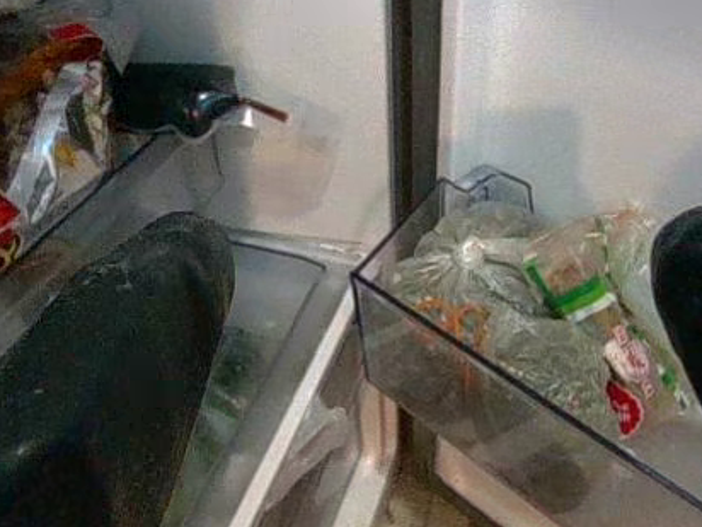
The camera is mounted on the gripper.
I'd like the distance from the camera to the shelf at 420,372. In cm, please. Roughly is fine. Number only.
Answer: 37
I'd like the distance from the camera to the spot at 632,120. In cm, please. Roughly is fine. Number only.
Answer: 35
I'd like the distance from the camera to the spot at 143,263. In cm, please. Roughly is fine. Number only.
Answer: 8
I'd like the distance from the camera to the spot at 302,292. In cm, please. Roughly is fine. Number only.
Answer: 51
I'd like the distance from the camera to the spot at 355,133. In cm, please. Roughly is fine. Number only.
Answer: 44
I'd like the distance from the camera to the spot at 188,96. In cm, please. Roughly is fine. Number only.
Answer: 40
